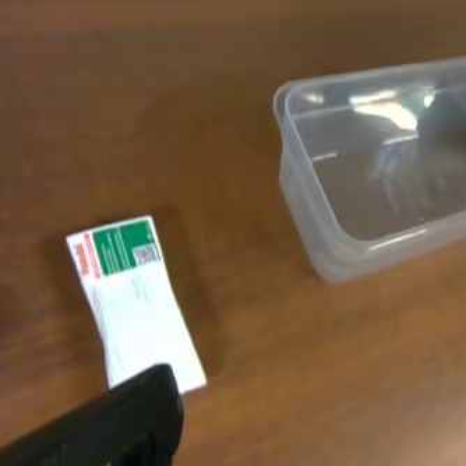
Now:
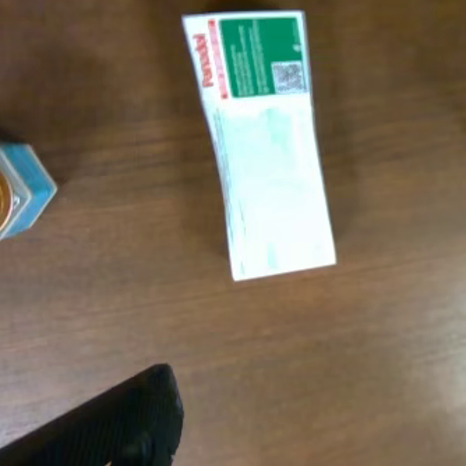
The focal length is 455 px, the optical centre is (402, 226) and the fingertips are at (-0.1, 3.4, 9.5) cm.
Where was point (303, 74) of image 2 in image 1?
[156, 250]
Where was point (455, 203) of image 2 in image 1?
[306, 320]
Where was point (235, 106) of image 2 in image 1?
[107, 281]
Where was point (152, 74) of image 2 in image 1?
[46, 288]
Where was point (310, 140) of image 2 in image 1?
[167, 290]
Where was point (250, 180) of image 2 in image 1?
[124, 329]
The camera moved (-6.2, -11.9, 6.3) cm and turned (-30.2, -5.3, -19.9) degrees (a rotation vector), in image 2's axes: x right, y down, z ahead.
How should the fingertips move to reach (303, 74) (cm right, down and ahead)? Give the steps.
In image 1: (156, 250)
Lens distortion: small
Corrected for the turn = (156, 250) rotated by (30.2, 5.3, 19.9) degrees = (224, -93)
Shift in y = -93 - 74 = -167 px
Pixels from centre = -93 - 226 = -319 px
Depth = (focal length × move down - pixels from centre × move ahead) / shift = (455 × (-11.9) - (-319) × 6.3) / (-167) = (-5414.5 - (-2009.7)) / (-167) = -3404.8 / (-167) = 20.4 cm
Right of the camera = (x - centre x) × depth / focal length = (303 - 402) × 20.4 / 455 = -4.4 cm
Down from the camera = (y - centre y) × depth / focal length = (74 - 226) × 20.4 / 455 = -6.8 cm
From the fingertips = (right, down, depth) - fingertips = (-4.4, -6.8, 20.4) - (-0.1, 3.4, 9.5) = (-4.3, -10.2, 10.9) cm
Would closing now pinch that exact spot? no
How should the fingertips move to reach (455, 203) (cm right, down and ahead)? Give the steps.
In image 1: (306, 320)
Lens distortion: small
Corrected for the turn = (306, 320) rotated by (30.2, 5.3, 19.9) degrees = (362, 46)
Shift in y = 46 - 203 = -157 px
Pixels from centre = 46 - 226 = -180 px
Depth = (focal length × move down - pixels from centre × move ahead) / shift = (455 × (-11.9) - (-180) × 6.3) / (-157) = (-5414.5 - (-1134)) / (-157) = -4280.5 / (-157) = 27.3 cm
Right of the camera = (x - centre x) × depth / focal length = (455 - 402) × 27.3 / 455 = 3.2 cm
Down from the camera = (y - centre y) × depth / focal length = (203 - 226) × 27.3 / 455 = -1.4 cm
From the fingertips = (right, down, depth) - fingertips = (3.2, -1.4, 27.3) - (-0.1, 3.4, 9.5) = (3.3, -4.8, 17.8) cm
Would closing now pinch that exact spot? no
